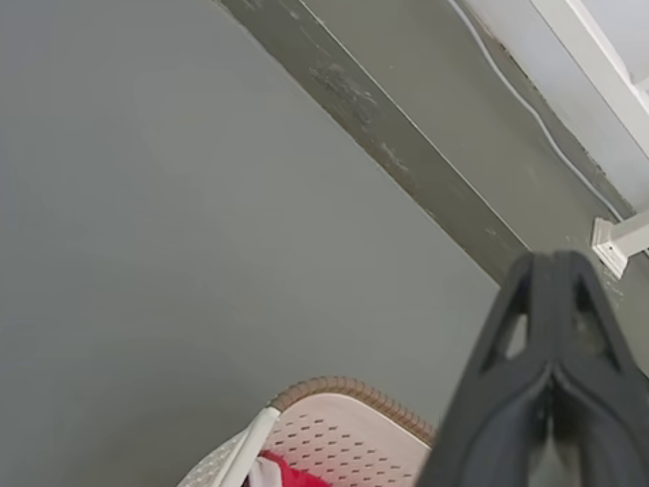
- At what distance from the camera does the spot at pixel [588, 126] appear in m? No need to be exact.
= 1.02
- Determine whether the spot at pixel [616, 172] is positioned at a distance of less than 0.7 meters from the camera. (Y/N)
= N.
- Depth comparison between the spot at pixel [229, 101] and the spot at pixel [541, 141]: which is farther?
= spot at pixel [541, 141]
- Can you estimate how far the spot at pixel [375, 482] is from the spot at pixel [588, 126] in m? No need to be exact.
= 0.73
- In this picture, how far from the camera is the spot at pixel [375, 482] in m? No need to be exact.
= 0.53
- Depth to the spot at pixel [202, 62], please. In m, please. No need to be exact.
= 0.69
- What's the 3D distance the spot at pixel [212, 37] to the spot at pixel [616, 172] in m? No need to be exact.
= 0.68
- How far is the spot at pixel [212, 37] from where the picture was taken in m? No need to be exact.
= 0.71
